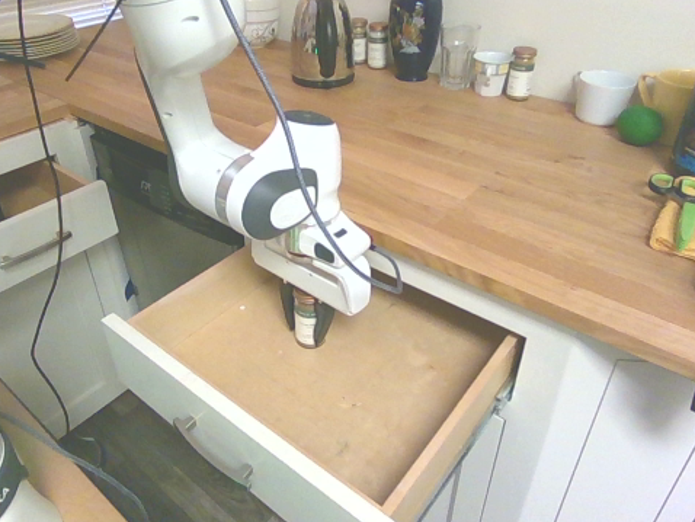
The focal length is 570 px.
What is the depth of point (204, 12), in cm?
47.5
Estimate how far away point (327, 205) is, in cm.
72.1
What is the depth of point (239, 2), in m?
0.495
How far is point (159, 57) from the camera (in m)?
0.518
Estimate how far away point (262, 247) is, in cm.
83.1
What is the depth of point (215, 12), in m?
0.480
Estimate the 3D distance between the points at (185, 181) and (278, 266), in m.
0.208
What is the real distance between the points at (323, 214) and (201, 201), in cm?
15.4
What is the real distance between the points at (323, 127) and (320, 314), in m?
0.278
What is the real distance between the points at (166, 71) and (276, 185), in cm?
16.5
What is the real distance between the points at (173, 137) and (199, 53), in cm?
17.3
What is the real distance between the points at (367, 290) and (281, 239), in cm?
13.1
